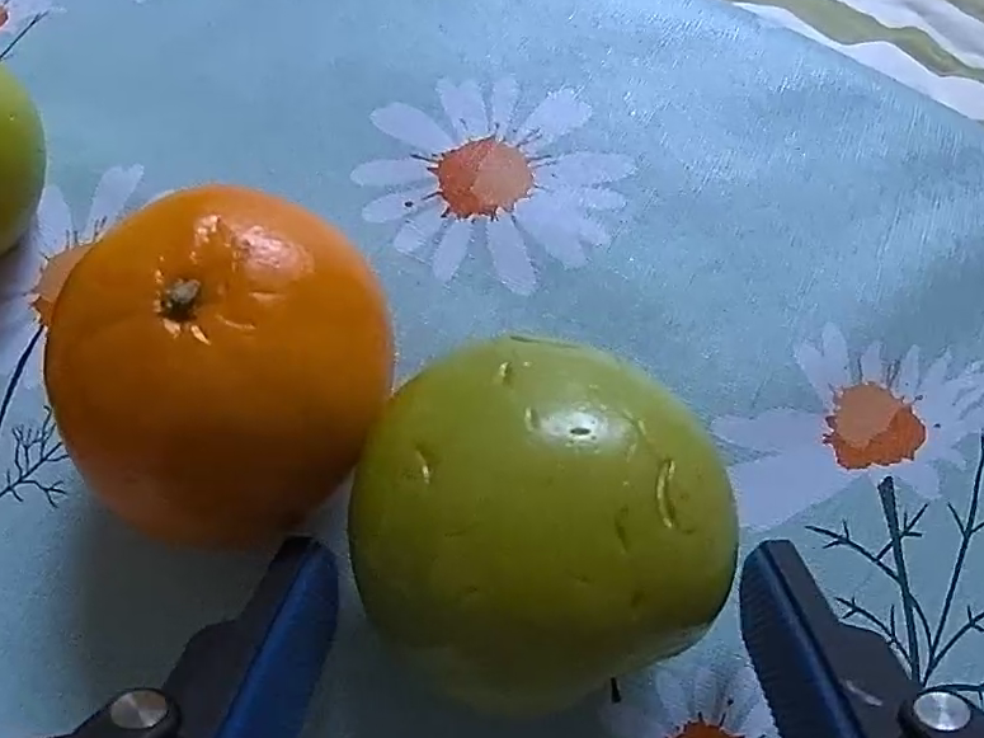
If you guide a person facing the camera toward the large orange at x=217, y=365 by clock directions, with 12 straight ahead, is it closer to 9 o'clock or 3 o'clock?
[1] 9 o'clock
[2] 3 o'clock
[2]
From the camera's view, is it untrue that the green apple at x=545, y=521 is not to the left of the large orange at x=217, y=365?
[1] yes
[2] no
[2]
